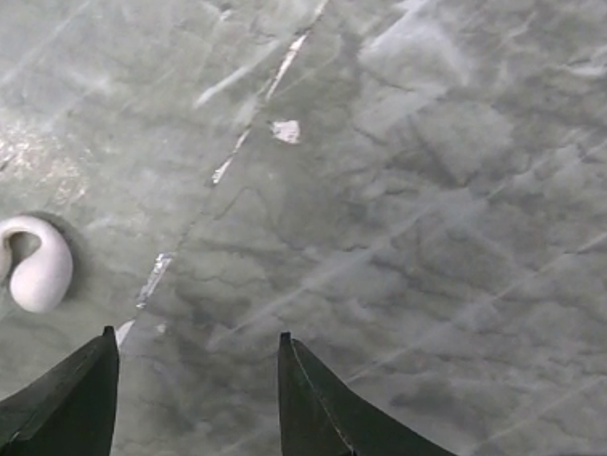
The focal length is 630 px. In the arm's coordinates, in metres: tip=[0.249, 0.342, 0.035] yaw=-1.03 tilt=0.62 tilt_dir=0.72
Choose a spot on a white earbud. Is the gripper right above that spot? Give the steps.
White earbud: pixel (39, 281)
Going straight down, the gripper lands at: (208, 322)
Gap right in the picture ≈ -0.042 m
Gap up in the picture ≈ 0.014 m
Picture right, in the arm's axes = (cos(yaw), sin(yaw)) = (cos(-1.03), sin(-1.03)) = (0.515, -0.857)
Picture up, in the arm's axes = (-sin(yaw), cos(yaw)) = (0.857, 0.515)
Move = gap right · picture right + gap up · picture up = -0.042 · (0.515, -0.857) + 0.014 · (0.857, 0.515) = (-0.010, 0.043) m
Target = tip + move = (0.249, 0.342) + (-0.010, 0.043) = (0.239, 0.385) m
Distance to move = √((-0.010)² + 0.043²) = 0.044 m
Lined up (within 0.02 m)? 0.044 ≥ 0.02, so no
